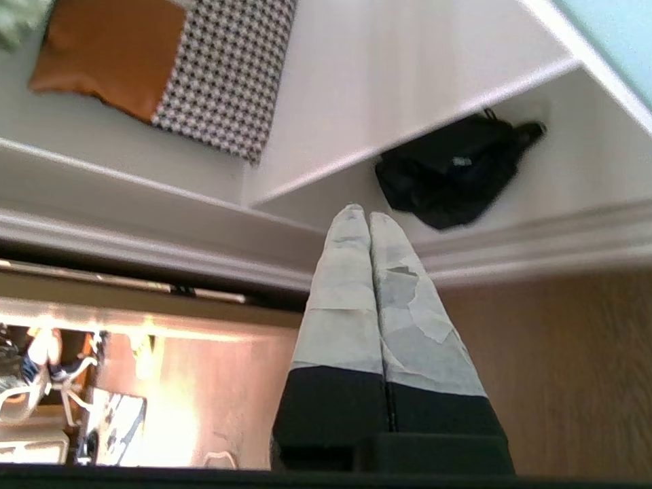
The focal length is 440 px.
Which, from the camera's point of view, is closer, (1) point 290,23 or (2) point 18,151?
(2) point 18,151

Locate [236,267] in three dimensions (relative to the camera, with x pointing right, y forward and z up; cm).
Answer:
(-19.9, 96.5, -5.1)

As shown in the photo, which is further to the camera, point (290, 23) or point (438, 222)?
point (438, 222)

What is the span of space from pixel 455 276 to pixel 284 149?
50.3cm

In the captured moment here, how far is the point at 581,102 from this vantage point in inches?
33.68

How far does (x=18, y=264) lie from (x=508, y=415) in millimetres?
1030

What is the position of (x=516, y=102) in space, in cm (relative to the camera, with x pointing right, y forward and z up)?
(41.8, 95.7, 31.2)

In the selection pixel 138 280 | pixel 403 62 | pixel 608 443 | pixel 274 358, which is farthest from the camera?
pixel 274 358

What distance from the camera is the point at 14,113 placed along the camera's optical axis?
679 millimetres

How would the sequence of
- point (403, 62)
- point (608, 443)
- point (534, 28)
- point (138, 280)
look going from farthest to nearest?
point (138, 280) → point (608, 443) → point (403, 62) → point (534, 28)

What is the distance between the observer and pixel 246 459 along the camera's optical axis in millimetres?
1586

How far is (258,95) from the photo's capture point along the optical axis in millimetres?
863

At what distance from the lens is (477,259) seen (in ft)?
3.210

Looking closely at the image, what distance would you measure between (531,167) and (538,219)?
0.114 m

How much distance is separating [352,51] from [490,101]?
284mm

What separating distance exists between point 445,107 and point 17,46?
641mm

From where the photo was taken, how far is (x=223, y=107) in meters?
0.826

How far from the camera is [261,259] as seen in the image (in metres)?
0.975

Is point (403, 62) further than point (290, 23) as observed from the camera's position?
No

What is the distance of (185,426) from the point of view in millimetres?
1987

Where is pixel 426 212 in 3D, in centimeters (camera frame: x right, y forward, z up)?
(22.9, 100.2, 7.1)

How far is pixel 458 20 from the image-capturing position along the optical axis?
0.533 metres

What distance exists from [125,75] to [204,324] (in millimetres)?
560
